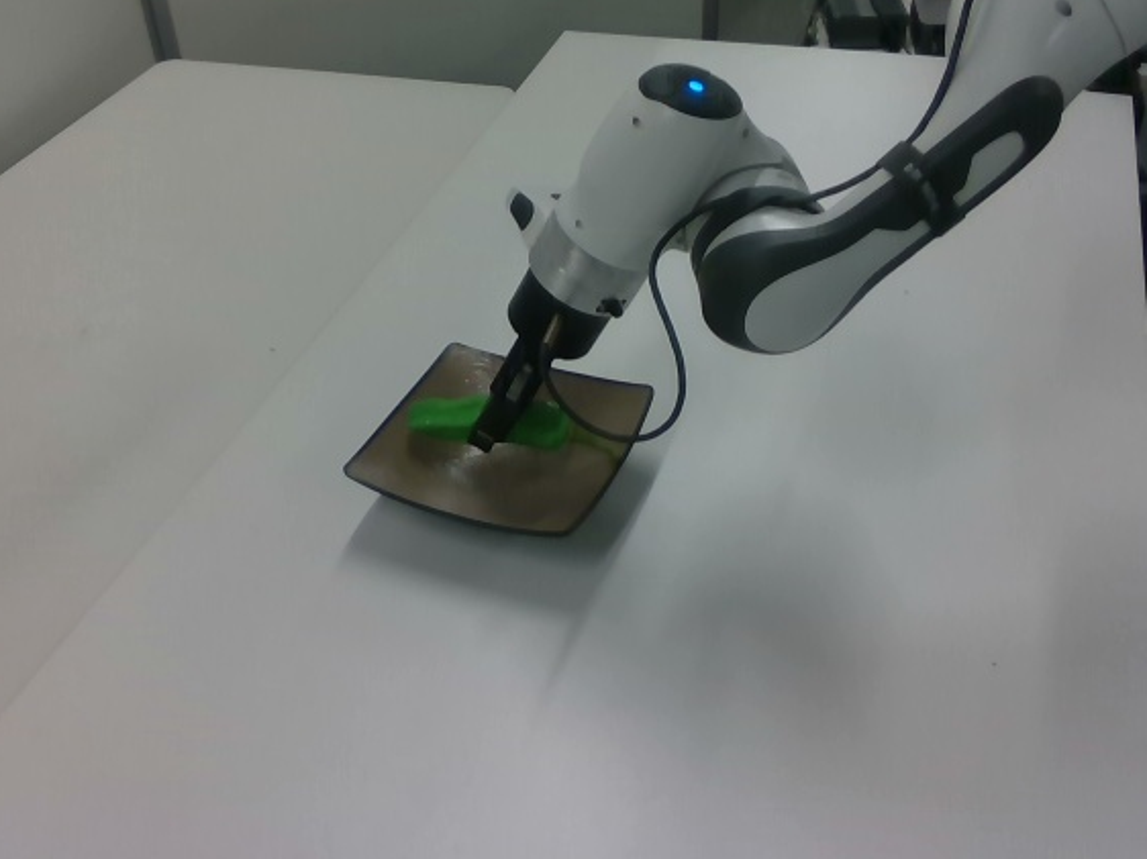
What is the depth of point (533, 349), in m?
0.954
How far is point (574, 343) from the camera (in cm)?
94.8
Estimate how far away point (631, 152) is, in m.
0.838
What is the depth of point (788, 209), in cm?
84.2
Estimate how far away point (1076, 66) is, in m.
0.789
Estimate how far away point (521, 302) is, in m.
0.951
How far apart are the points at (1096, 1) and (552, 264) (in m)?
0.390
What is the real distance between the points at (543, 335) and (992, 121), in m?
0.346
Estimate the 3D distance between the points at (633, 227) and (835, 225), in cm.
13.8
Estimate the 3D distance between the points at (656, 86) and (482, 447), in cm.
34.2
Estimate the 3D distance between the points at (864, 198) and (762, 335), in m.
0.110
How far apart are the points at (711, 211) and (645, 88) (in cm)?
9.8
